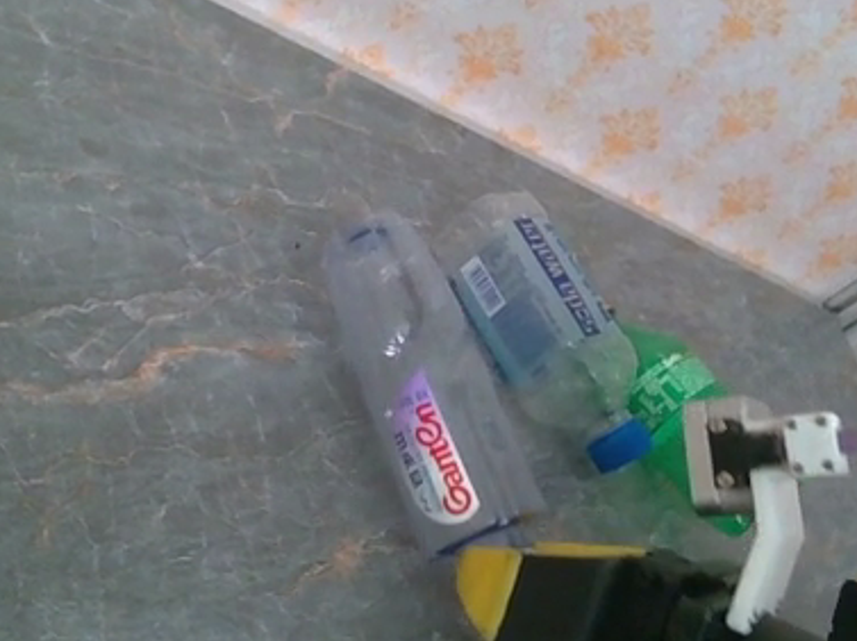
(1) In the camera view, is neither 'the gripper is right of the blue cap @ column 626, row 442' nor 'the blue cap @ column 626, row 442 is left of the gripper' false?
Solution: No.
(2) Which side edge, left or right, could the green bottle @ column 671, row 380 reach only after the longer sideways trip?
Solution: Left.
(3) To spot the green bottle @ column 671, row 380 near the beginning of an edge-to-edge sweep of the photo, should the sweep begin at the right or left edge?
Solution: Right.
(4) Splitting the image down the middle, would the right piece hold more or less of the blue cap @ column 626, row 442 than the left piece?
Solution: More.
